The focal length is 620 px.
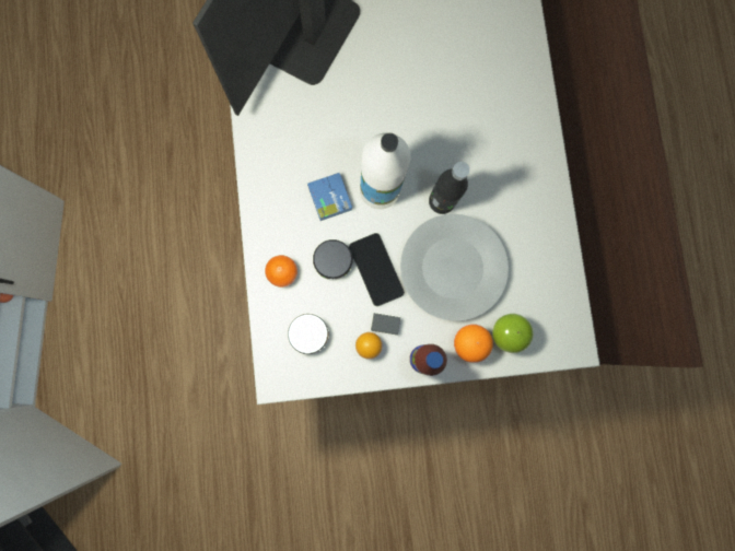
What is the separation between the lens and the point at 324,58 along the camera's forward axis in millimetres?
1376

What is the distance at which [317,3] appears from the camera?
126.1cm

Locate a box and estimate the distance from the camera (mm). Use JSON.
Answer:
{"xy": [329, 197], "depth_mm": 1317}

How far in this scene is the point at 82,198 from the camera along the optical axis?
6.841 feet

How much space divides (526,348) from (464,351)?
0.427ft

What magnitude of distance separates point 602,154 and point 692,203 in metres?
0.958

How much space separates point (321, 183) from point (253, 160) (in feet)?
0.541

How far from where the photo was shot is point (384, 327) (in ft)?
4.245

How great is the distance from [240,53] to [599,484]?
1.730m

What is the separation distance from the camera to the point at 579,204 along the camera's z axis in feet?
5.122

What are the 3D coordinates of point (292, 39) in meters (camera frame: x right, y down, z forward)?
(-0.168, -0.529, 1.379)

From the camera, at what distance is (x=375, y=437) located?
201.8 cm

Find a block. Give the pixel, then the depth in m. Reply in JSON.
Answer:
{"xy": [385, 324], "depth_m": 1.295}

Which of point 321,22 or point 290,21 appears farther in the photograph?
point 321,22

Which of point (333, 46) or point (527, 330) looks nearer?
point (527, 330)

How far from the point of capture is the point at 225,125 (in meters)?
2.135

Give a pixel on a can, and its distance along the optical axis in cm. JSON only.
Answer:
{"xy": [333, 259], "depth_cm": 129.4}

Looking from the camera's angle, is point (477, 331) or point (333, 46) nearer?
point (477, 331)

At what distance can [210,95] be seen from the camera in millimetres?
2147

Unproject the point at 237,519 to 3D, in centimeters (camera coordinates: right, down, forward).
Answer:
(-41.7, 78.6, 197.0)
